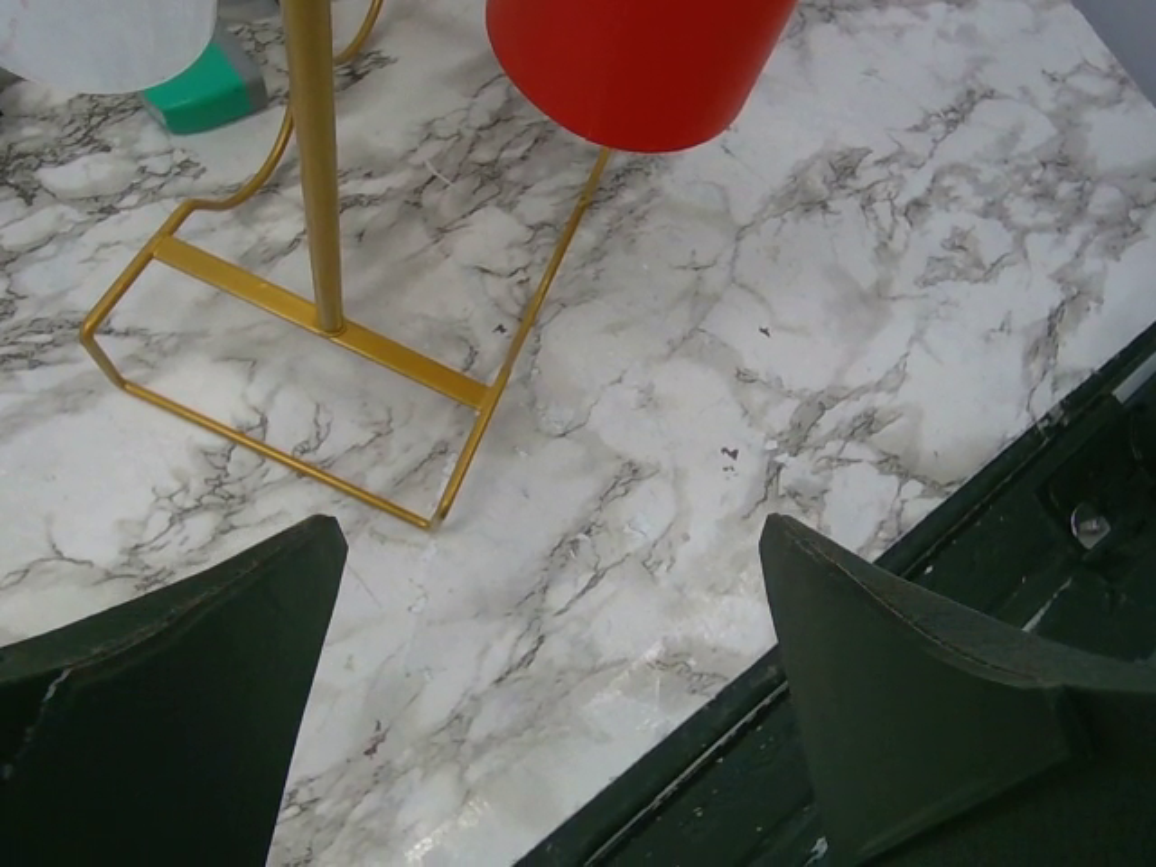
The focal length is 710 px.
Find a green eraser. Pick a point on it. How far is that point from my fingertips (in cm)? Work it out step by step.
Where the fingertips would meet: pixel (551, 532), depth ≈ 14.9 cm
Green eraser: pixel (219, 91), depth ≈ 33.7 cm
Ahead = object depth − fingertip depth = 33.7 − 14.9 = 18.8 cm
Right of the fingertips ≈ -16.9 cm
Down from the fingertips ≈ -18.8 cm
Straight-line distance = √(ahead² + right² + down²) = √(18.8² + (-16.9)² + (-18.8)²) = 31.5 cm
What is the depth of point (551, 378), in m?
0.36
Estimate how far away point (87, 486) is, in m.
0.29
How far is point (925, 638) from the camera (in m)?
0.08
